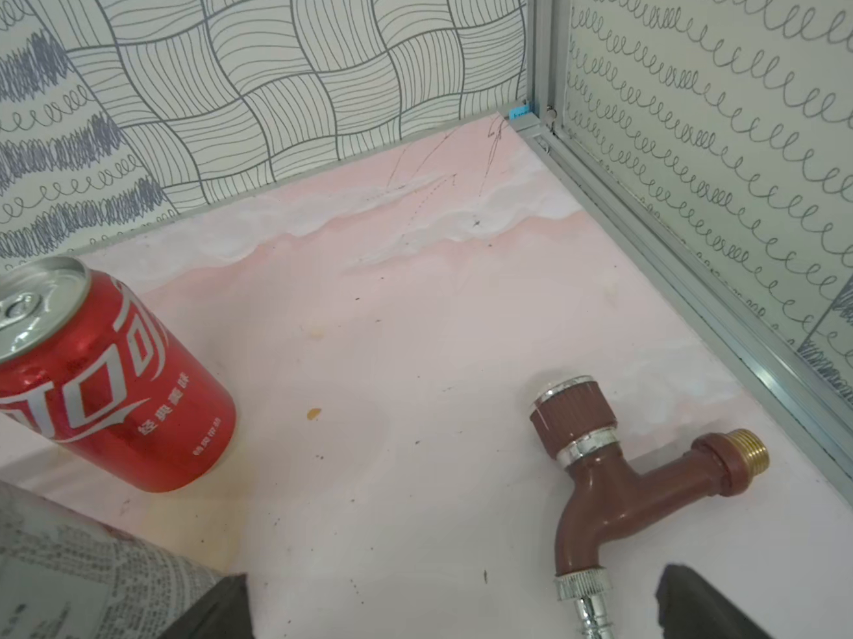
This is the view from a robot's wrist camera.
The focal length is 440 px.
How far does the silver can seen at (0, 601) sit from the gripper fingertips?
0.108 metres

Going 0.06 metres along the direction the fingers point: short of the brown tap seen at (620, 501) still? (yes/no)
yes

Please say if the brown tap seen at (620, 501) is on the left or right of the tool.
right

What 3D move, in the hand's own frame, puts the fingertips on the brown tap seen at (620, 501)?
right: 0.073 metres, then down: 0.055 metres, then forward: 0.081 metres

